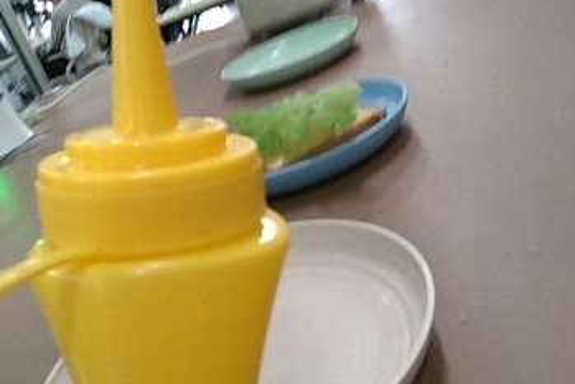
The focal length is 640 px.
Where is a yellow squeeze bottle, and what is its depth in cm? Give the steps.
Location: (158, 315)
Opposite edges: (32, 253), (271, 297)
Span in pixels = √((271 − 32)² + (297 − 253)²) = 243 px
Physical span ≈ 3.7 cm
Distance from the camera = focal length × physical span ÷ span in pixels = 640 × 3.7 ÷ 243 = 9.7 cm
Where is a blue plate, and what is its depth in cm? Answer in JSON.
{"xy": [386, 93], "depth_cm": 55.3}
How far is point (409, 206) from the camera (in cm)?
39.5
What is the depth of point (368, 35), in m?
0.874
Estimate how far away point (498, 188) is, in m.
0.374
